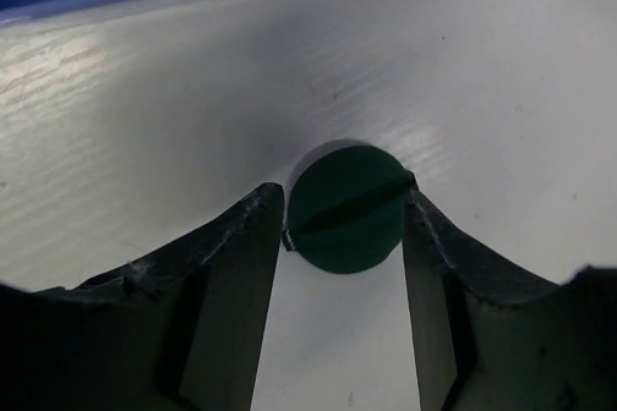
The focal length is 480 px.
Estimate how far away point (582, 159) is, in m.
0.240
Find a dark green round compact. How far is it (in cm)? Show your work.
Pixel: (347, 201)
Edges: (333, 271), (360, 146)
Size in the image = √((360 − 333)² + (271 − 146)²) = 128 px
Physical size ≈ 5.2 cm
Depth = focal length × physical size / size in the image = 480 × 5.2 / 128 = 19.5 cm
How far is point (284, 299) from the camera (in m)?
0.191
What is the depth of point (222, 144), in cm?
16.9
